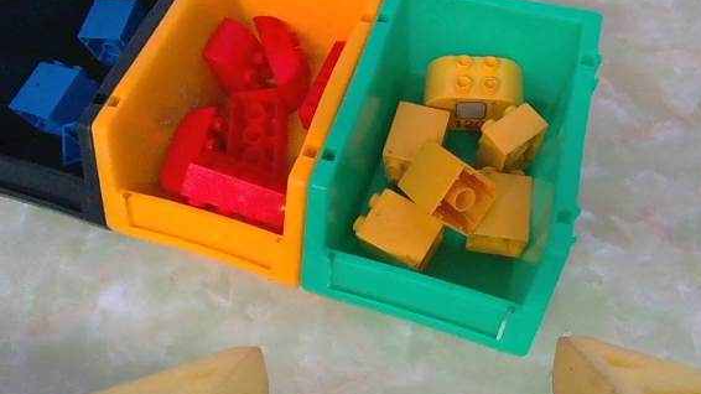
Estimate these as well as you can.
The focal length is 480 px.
tool tip to the black bin @ (50, 187), distance please
Answer in centimeters. 28.2 cm
